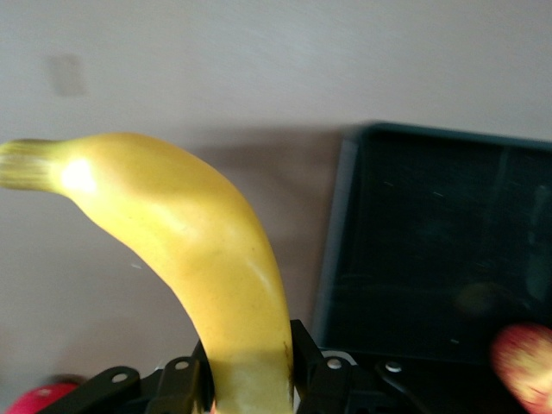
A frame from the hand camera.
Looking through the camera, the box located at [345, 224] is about 11.6 inches away.
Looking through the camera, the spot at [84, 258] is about 12.3 inches away.
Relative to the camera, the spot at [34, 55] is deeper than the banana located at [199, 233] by 5.9 inches.
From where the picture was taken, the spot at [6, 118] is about 10.7 inches away.
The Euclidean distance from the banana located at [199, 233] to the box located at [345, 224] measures 8.2 inches.
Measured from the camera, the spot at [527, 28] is 9.5 inches away.
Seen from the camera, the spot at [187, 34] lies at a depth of 9.7 inches.
